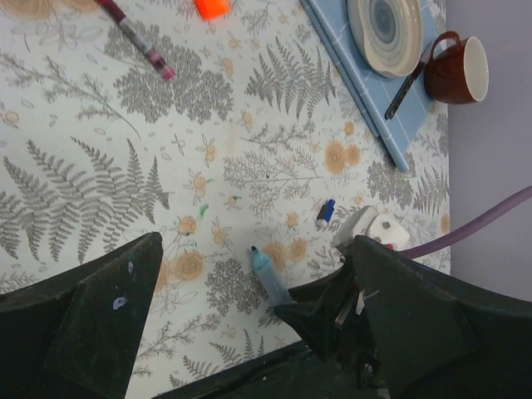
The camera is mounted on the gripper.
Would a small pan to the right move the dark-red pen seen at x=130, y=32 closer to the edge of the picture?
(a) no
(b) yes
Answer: (b)
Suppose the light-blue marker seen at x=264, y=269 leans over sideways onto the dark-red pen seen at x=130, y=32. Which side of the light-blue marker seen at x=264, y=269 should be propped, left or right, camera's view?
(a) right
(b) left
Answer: (b)
